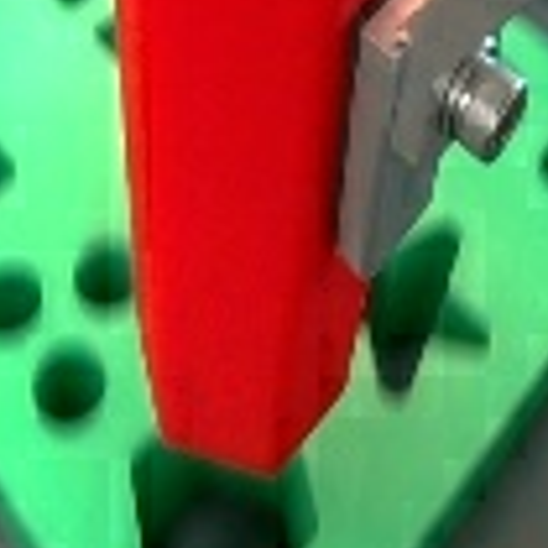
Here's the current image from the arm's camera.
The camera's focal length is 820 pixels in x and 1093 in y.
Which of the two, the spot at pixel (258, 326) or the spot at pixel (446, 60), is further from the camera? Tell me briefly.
It's the spot at pixel (258, 326).
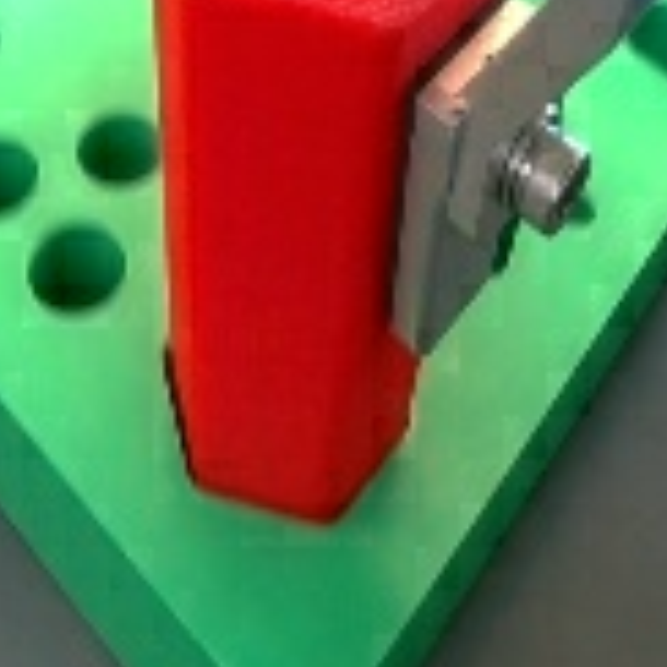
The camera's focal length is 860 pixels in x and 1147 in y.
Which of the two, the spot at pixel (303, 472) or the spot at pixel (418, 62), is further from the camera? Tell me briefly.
It's the spot at pixel (303, 472).
